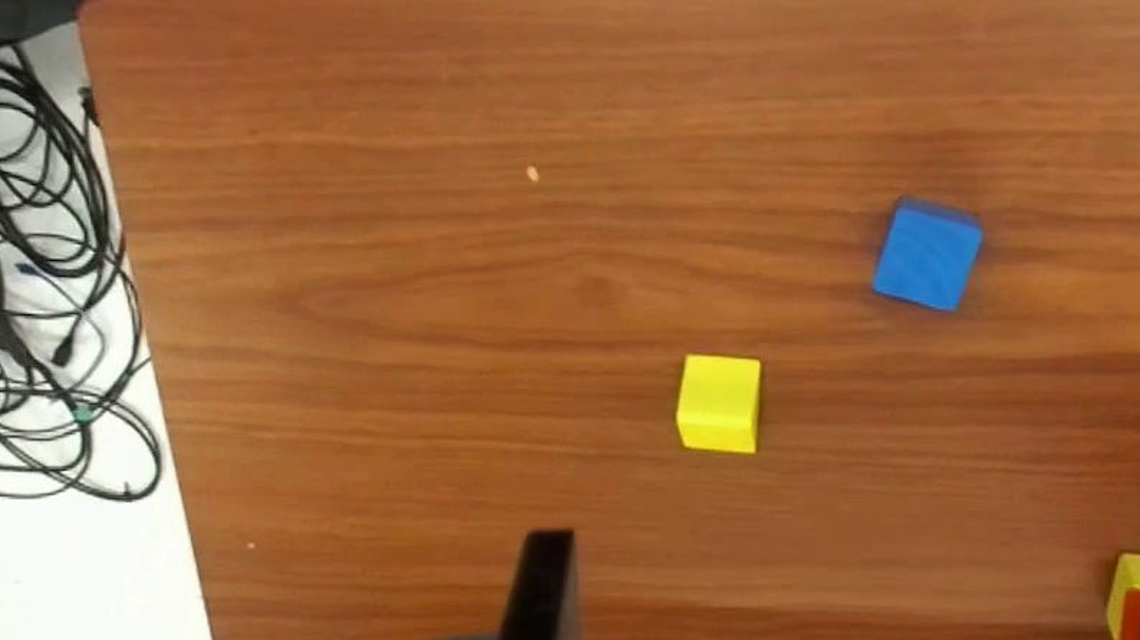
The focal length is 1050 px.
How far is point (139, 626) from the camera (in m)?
1.598
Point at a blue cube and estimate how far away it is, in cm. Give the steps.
Position in the image: (935, 236)
Endpoints: (914, 302), (943, 207)
Span in the image = √((943 - 914)² + (302 - 207)²) = 99 px
Real span ≈ 3.3 cm
Depth = focal length · real span / span in the image = 1050 · 3.3 / 99 = 35.0 cm
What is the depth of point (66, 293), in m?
1.393
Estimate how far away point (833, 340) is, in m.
0.413
